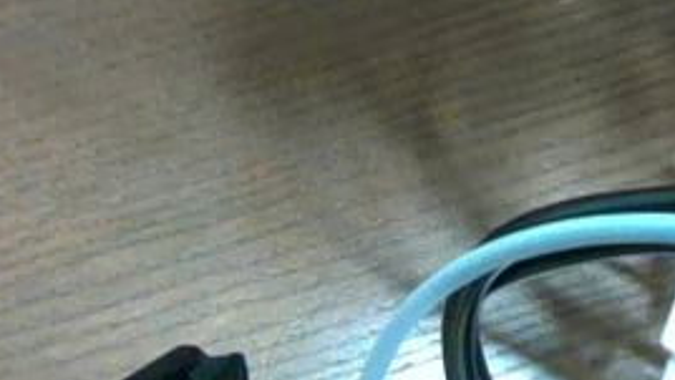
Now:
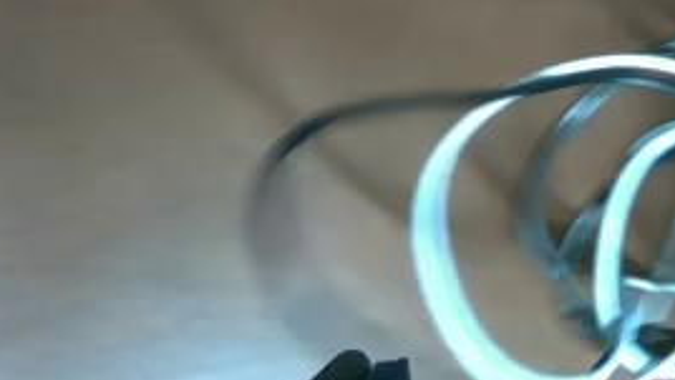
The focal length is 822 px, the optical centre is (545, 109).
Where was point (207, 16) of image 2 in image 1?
[54, 25]
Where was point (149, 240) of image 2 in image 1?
[27, 335]
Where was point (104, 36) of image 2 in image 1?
out of view
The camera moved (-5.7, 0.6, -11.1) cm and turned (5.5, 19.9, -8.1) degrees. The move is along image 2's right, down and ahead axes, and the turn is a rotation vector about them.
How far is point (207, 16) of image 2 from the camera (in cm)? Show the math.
Same point in image 1: (54, 25)
Lens distortion: small
Corrected for the turn = (54, 25) rotated by (-5.5, -19.9, 8.1) degrees = (-430, -26)
Shift in x = -430 - 207 = -637 px
Pixels from centre = -430 - 545 = -975 px
Depth = (focal length * move right - pixels from centre * move ahead) / shift = (822 * (-5.7) - (-975) * (-11.1)) / (-637) = (-4685.4 - 10822.5) / (-637) = -15507.9 / (-637) = 24.3 cm
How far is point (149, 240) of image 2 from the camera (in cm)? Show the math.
Same point in image 1: (27, 335)
Lens distortion: small
Corrected for the turn = (27, 335) rotated by (-5.5, -19.9, 8.1) degrees = (-598, 397)
Shift in x = -598 - 149 = -747 px
Pixels from centre = -598 - 545 = -1143 px
Depth = (focal length * move right - pixels from centre * move ahead) / shift = (822 * (-5.7) - (-1143) * (-11.1)) / (-747) = (-4685.4 - 12687.3) / (-747) = -17372.7 / (-747) = 23.3 cm
